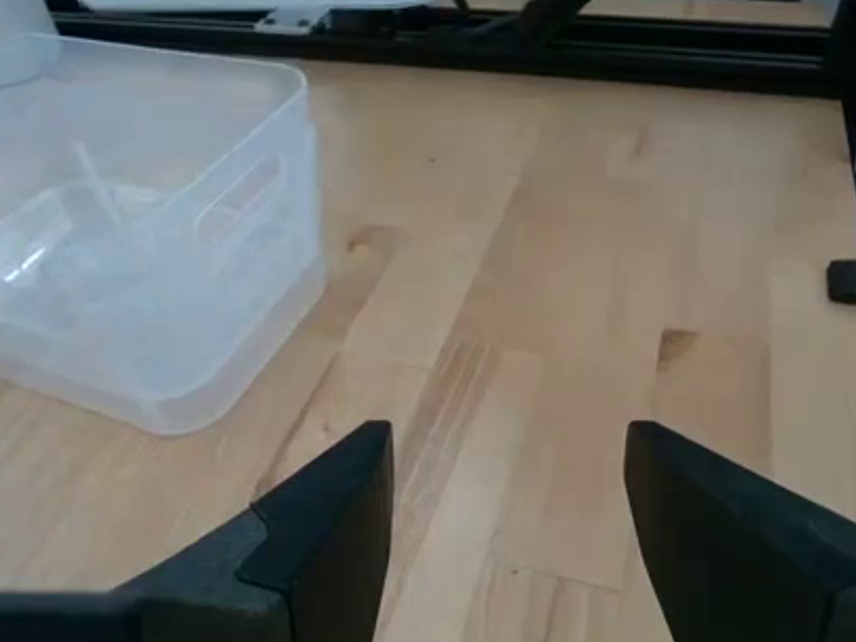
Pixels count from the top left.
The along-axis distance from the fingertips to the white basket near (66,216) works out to 30cm.
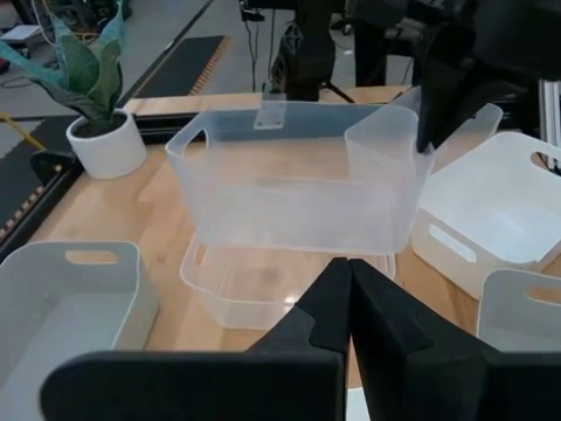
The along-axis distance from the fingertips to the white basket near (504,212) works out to 35cm.
